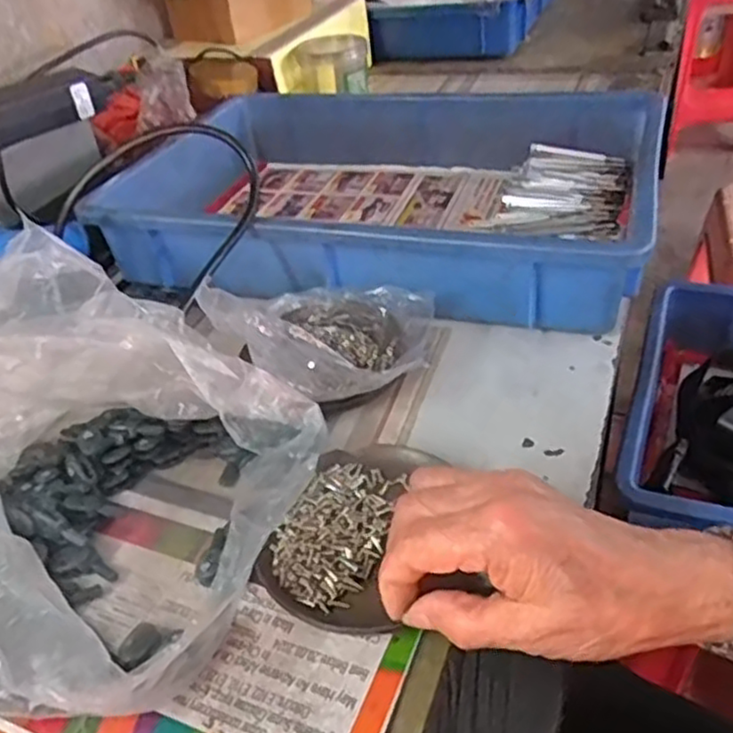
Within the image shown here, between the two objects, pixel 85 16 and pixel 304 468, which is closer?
pixel 304 468

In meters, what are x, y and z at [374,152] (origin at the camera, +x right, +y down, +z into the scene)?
(0.009, -0.230, 0.753)

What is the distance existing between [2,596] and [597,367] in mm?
358

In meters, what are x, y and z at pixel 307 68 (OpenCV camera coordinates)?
(-0.071, -0.359, 0.844)

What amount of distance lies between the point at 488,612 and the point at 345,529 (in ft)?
0.341

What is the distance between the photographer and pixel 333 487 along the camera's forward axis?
0.383 meters

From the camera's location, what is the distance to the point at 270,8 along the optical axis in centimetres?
89.3

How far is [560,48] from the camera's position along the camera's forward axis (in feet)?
3.494

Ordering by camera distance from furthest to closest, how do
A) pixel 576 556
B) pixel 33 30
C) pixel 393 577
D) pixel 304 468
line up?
pixel 33 30, pixel 304 468, pixel 393 577, pixel 576 556

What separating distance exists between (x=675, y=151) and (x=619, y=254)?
2.143 meters

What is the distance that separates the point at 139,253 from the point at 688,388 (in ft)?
1.622

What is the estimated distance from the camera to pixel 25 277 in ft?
1.477

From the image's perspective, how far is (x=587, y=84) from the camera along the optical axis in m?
0.940

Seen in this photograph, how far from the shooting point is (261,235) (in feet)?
1.680

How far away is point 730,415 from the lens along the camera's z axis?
1.834 feet

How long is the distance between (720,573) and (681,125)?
2424mm

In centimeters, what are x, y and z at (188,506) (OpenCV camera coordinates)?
(-10.2, 8.0, 40.2)

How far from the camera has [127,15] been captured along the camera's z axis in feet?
2.848

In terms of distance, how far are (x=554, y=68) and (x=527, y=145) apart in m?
0.350

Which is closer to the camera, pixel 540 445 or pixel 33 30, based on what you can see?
pixel 540 445

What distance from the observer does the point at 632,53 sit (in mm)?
972

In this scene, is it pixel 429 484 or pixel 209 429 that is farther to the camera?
pixel 209 429

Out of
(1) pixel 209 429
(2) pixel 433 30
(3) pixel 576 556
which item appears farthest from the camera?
(2) pixel 433 30
